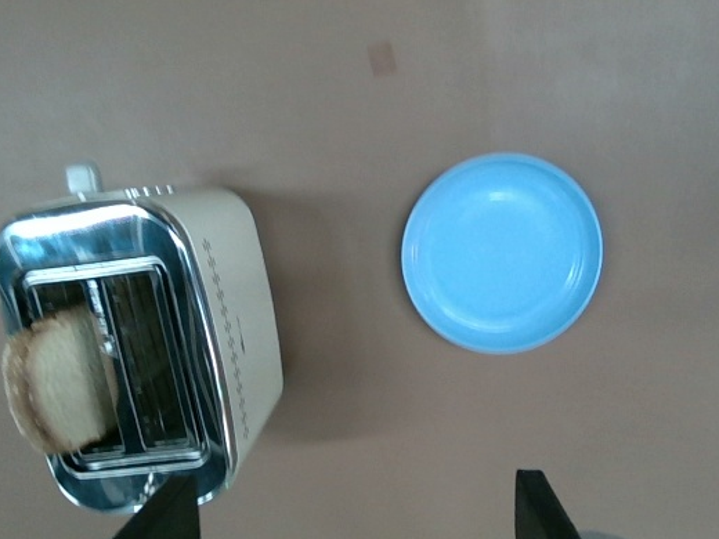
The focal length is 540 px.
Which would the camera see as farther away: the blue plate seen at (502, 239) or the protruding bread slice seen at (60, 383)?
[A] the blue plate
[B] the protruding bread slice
[A] the blue plate
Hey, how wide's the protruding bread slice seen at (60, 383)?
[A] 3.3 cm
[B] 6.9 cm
[B] 6.9 cm
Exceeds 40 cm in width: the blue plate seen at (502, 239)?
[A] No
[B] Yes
[A] No
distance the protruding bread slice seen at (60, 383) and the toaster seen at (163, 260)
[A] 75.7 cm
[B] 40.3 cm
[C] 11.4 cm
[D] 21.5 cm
[C] 11.4 cm
